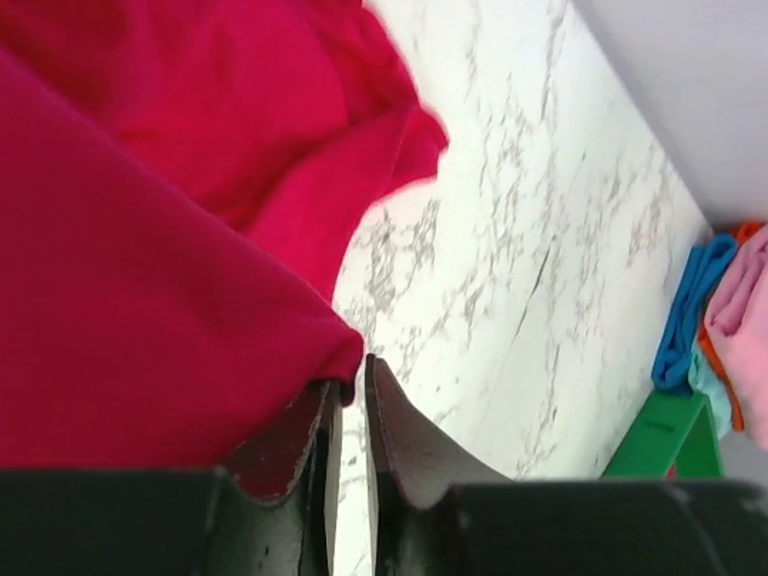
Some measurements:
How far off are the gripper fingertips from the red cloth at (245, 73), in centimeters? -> 20.7 centimeters
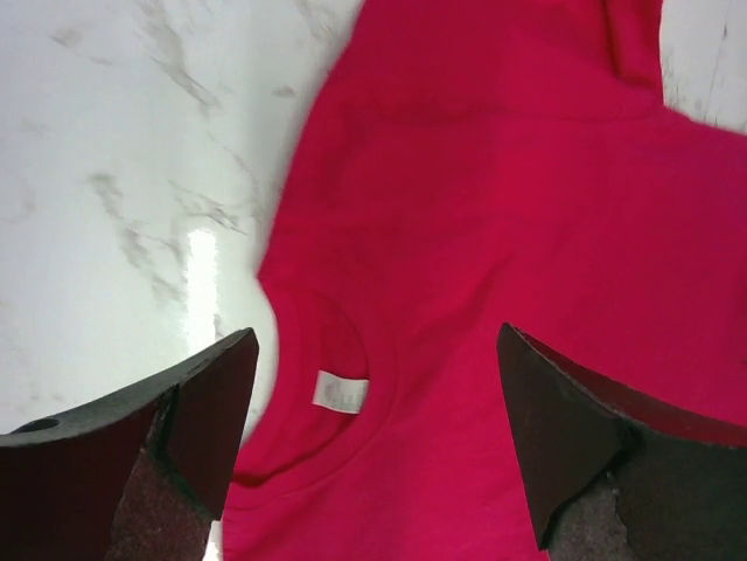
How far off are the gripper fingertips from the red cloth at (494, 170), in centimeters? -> 18.8 centimeters
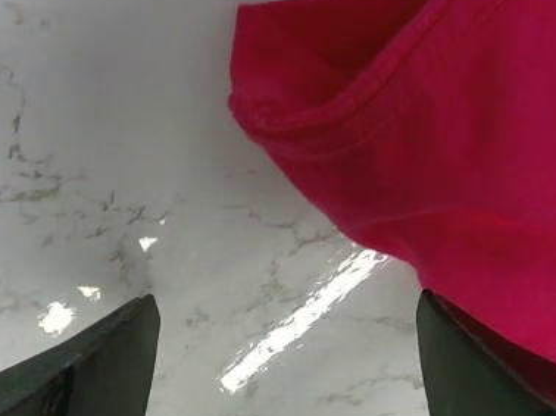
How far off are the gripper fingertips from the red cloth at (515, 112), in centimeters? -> 8.0 centimeters
